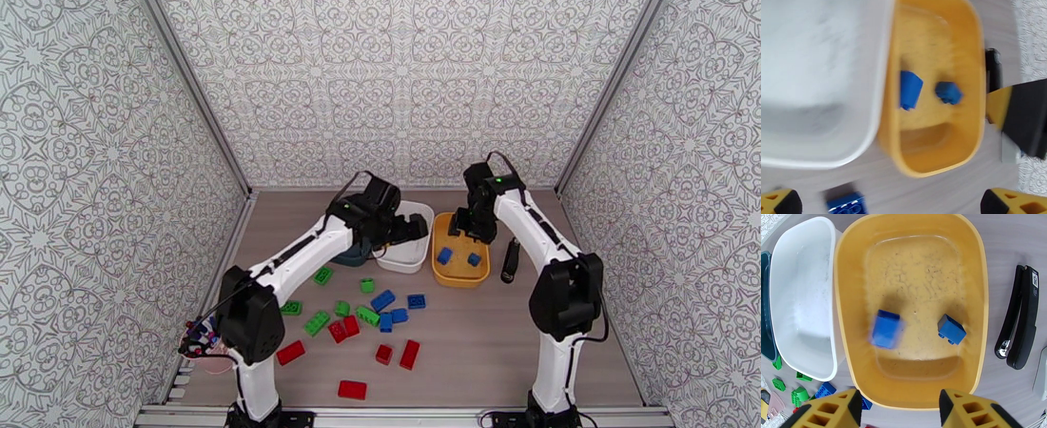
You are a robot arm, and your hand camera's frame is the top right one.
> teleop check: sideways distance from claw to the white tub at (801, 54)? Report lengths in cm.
9.5 cm to the left.
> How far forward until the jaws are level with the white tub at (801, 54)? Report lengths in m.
About 0.172 m.
